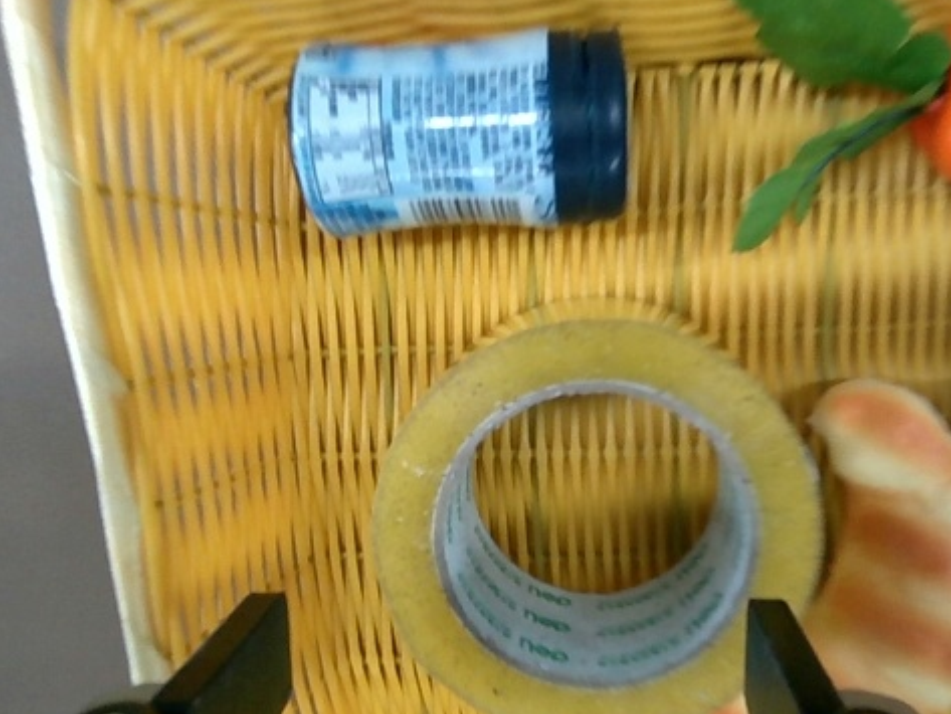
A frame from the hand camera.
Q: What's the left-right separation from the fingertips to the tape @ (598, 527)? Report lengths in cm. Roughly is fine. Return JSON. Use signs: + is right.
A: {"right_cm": 2}
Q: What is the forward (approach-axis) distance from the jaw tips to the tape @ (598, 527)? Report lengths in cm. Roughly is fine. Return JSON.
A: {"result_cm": 8}
